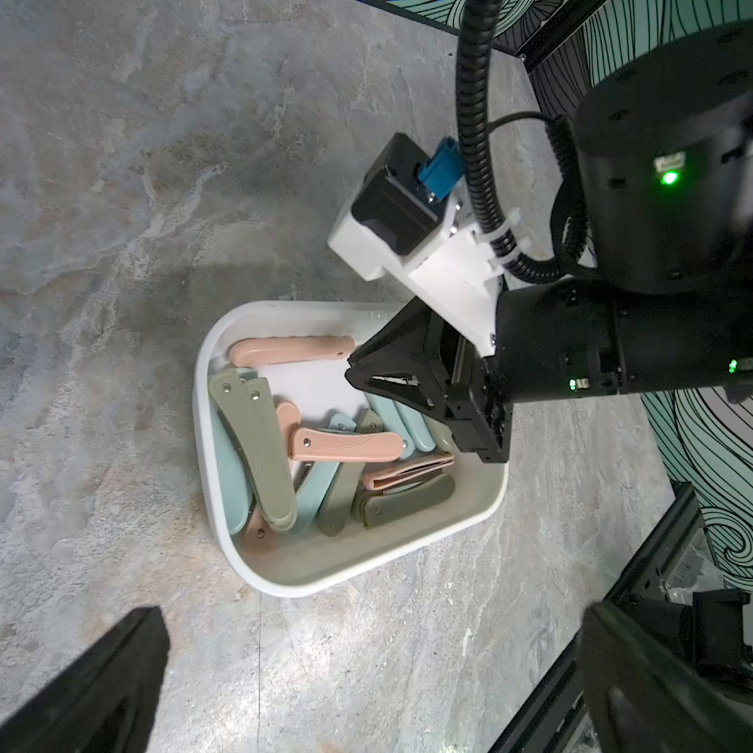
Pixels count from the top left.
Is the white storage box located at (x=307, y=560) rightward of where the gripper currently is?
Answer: no
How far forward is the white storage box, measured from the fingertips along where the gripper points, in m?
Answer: ~0.14 m
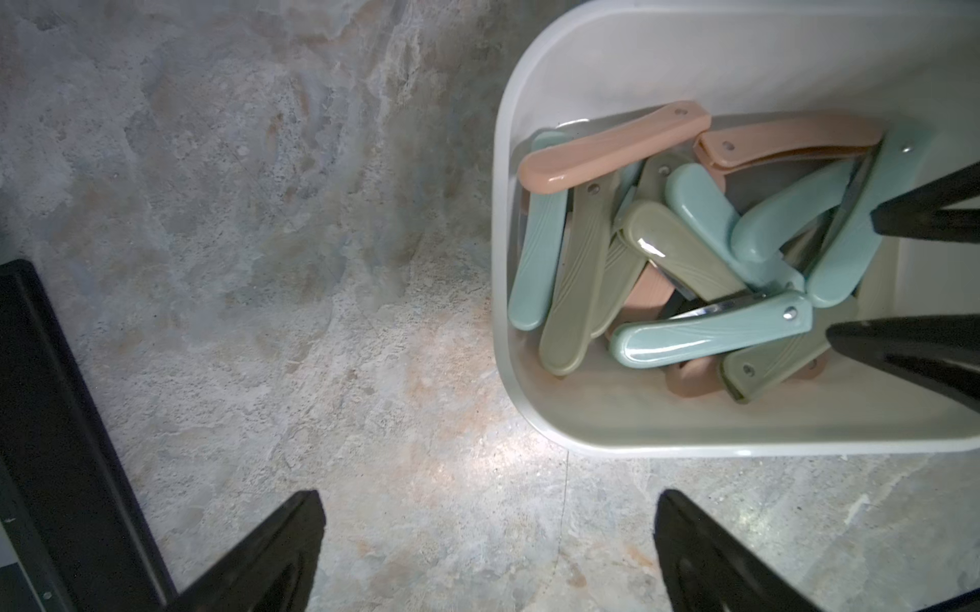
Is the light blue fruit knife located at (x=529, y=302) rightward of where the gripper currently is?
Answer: yes
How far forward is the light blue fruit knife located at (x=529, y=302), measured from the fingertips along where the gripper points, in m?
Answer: ~0.09 m
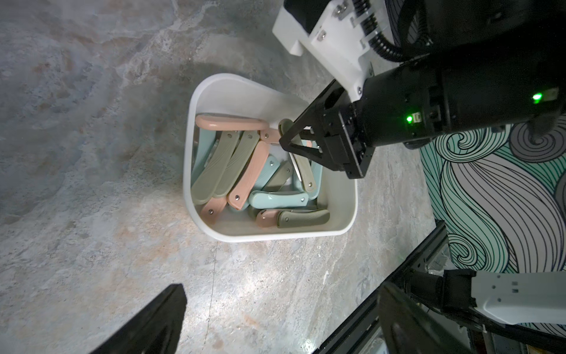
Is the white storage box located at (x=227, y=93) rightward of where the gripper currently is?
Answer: no
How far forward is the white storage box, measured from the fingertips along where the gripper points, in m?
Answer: ~0.18 m
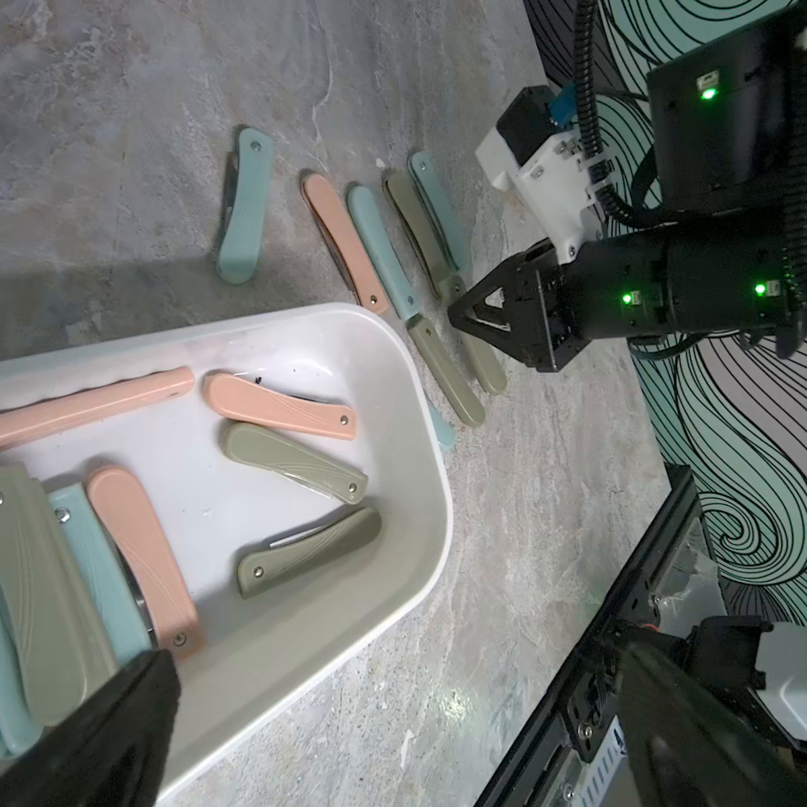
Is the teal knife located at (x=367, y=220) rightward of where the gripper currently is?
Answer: no
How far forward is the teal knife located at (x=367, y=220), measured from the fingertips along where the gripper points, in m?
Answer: ~0.31 m
